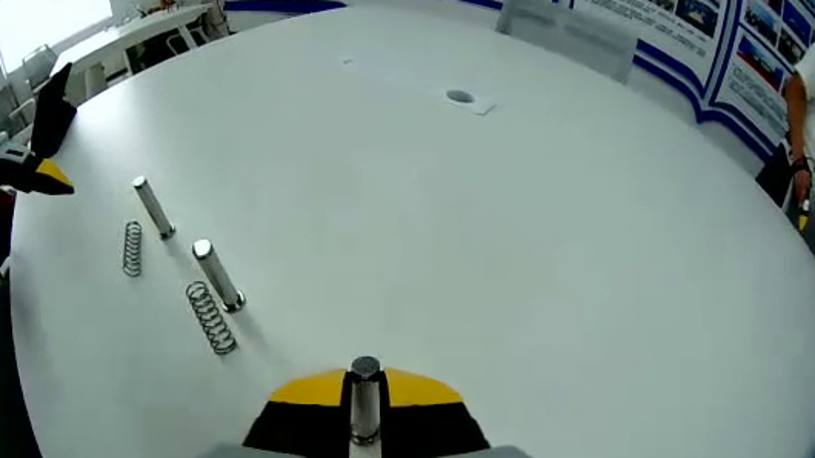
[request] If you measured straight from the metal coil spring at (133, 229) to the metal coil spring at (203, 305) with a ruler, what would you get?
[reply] roughly 0.117 meters
